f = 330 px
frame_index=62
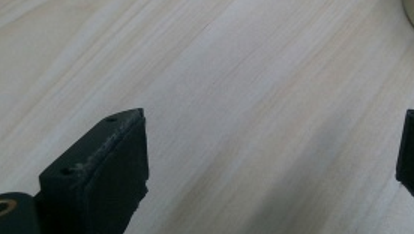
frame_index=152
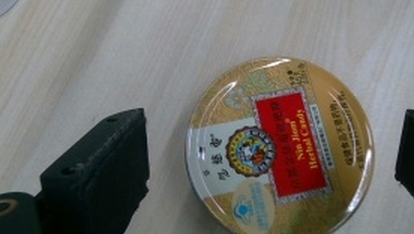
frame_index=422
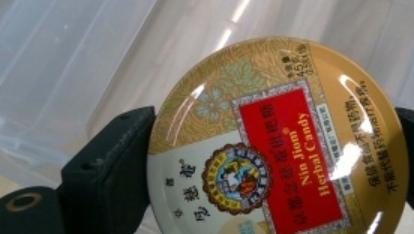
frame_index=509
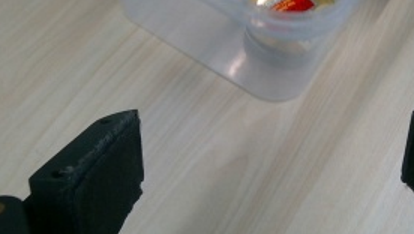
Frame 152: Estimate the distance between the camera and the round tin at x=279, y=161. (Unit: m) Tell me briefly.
0.116 meters from the camera.
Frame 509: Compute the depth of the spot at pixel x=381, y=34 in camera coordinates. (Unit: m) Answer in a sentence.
The spot at pixel x=381, y=34 sits about 0.250 meters away.
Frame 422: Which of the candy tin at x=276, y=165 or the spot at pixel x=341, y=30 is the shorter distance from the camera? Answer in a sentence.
The candy tin at x=276, y=165 is nearer.
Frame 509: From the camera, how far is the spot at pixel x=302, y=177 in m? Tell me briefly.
Looks like 0.217 meters.
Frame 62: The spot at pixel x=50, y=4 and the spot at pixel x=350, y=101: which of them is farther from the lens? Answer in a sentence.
The farther one is the spot at pixel x=50, y=4.
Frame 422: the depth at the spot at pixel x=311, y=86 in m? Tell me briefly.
Roughly 0.079 meters from the viewpoint.
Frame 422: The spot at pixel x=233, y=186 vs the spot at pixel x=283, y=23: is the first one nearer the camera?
Yes.
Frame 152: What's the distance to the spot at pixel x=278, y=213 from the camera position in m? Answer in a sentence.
That's 0.112 meters.
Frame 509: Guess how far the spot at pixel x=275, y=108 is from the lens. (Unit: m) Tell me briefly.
Approximately 0.237 meters.
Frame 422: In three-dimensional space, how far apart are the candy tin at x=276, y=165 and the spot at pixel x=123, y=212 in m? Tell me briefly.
Best guess: 0.037 meters.
